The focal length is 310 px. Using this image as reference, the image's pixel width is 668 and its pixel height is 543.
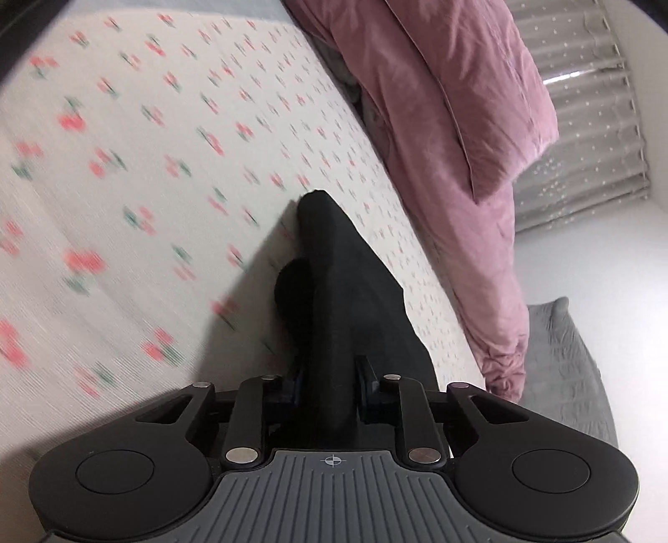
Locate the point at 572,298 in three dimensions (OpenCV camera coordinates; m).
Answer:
(1.644, 0.077, 1.688)

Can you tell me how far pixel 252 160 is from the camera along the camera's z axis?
6.15 inches

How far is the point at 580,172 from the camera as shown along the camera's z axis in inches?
69.91

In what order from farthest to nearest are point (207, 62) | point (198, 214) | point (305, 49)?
point (305, 49) → point (207, 62) → point (198, 214)

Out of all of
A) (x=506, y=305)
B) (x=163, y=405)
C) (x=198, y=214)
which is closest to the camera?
(x=163, y=405)

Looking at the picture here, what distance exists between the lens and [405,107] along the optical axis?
1.382 feet

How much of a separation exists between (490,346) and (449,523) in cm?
95.4

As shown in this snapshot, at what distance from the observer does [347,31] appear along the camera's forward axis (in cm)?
34.5

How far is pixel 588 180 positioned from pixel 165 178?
9.296 ft

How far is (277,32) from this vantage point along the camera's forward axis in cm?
24.3

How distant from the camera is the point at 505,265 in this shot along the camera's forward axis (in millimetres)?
663

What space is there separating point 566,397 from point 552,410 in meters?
0.112

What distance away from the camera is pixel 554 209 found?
6.650ft

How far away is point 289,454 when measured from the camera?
0.201 ft

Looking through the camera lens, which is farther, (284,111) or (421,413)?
(284,111)

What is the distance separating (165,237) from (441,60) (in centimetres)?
48.3

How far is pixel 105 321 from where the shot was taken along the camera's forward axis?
6.9 centimetres

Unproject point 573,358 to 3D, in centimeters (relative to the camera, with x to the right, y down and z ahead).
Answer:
(135.2, 40.4, 134.5)

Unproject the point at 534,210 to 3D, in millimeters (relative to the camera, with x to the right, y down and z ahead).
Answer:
(1621, -619, 2093)

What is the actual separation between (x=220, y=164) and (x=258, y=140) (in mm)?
46

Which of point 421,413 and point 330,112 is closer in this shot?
point 421,413

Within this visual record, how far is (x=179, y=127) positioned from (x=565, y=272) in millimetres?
2511

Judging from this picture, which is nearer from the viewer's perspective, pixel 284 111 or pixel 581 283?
pixel 284 111
